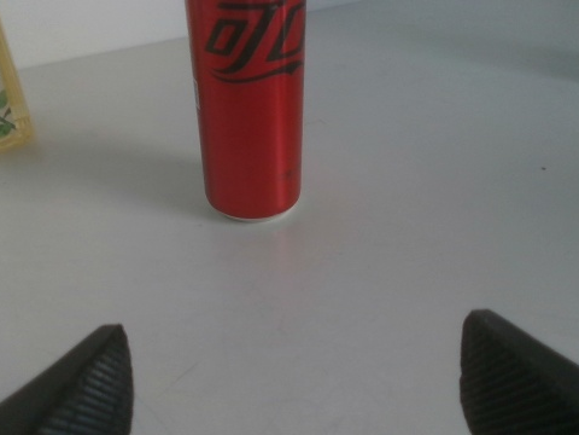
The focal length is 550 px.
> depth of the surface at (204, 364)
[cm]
21.9
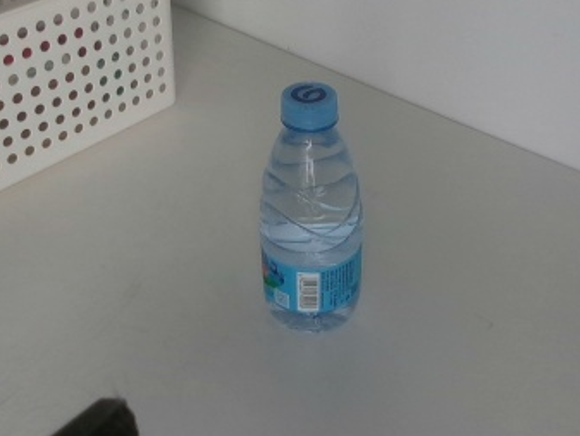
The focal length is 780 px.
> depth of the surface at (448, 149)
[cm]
69.5
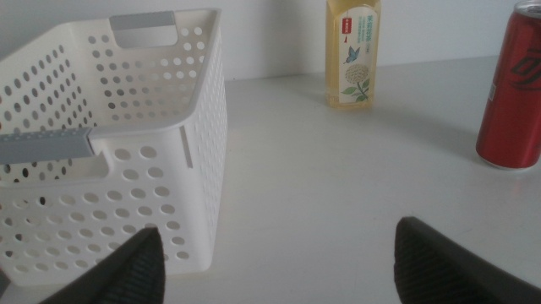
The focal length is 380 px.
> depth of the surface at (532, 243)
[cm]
27.9
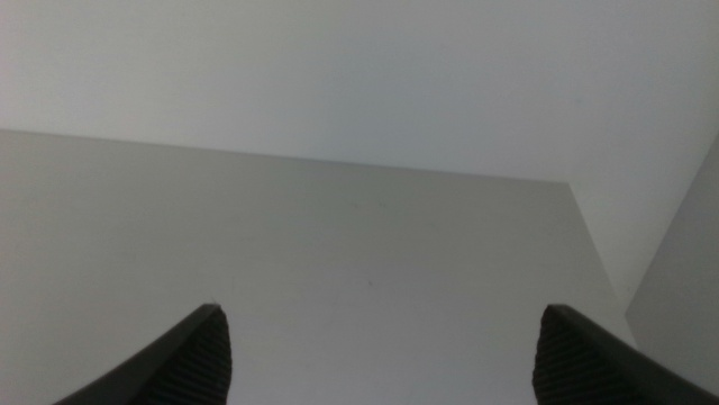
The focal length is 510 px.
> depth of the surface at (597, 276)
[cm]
49.5
